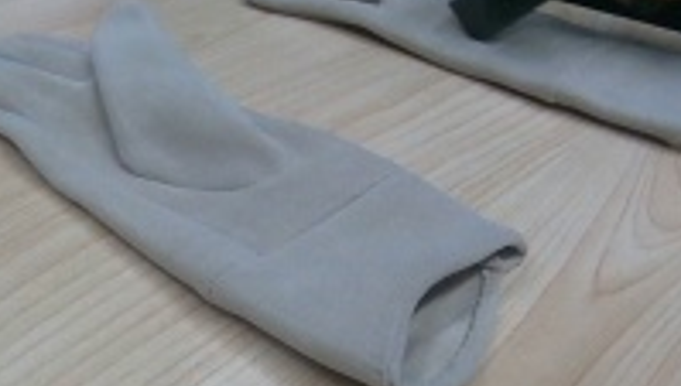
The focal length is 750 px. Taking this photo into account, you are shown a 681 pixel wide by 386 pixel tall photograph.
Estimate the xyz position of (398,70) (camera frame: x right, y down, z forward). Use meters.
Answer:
(0.025, -0.055, 0.341)

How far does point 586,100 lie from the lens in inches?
12.20

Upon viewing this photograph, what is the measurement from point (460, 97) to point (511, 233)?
0.362ft

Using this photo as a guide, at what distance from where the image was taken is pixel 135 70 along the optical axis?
0.275 meters

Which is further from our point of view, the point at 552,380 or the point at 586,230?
the point at 586,230

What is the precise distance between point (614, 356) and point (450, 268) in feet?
0.153

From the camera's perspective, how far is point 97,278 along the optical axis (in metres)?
0.201

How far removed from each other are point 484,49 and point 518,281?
155 millimetres

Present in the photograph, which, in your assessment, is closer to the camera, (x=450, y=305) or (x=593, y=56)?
(x=450, y=305)

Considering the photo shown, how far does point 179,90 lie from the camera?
0.879ft

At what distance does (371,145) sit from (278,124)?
0.035 m

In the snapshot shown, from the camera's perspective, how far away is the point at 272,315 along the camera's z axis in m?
0.190

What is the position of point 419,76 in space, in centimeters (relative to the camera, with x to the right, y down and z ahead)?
(3.4, -5.1, 33.8)

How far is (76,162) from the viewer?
25.0 cm

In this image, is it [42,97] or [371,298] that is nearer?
[371,298]

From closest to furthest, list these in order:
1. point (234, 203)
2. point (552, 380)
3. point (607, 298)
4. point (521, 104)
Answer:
1. point (552, 380)
2. point (607, 298)
3. point (234, 203)
4. point (521, 104)

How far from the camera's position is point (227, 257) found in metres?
0.213

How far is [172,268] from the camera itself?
8.18 inches

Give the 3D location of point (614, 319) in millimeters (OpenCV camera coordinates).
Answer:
(73, 34, 206)

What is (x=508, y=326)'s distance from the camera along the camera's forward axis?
20.0 cm

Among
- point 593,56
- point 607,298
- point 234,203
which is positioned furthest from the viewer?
point 593,56

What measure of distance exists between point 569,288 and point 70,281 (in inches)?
5.52

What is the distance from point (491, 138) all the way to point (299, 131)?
0.241 feet
